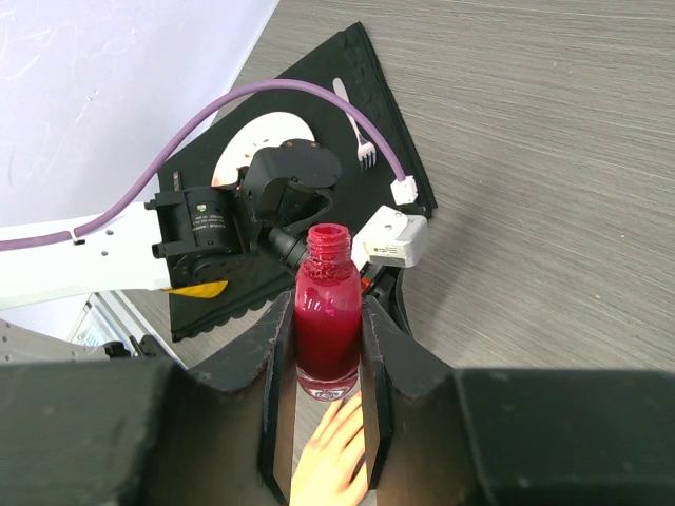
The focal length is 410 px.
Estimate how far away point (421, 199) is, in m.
0.50
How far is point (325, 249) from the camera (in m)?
0.11
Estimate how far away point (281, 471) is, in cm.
9.5
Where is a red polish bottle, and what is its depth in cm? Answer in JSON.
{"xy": [329, 279], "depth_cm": 11.5}
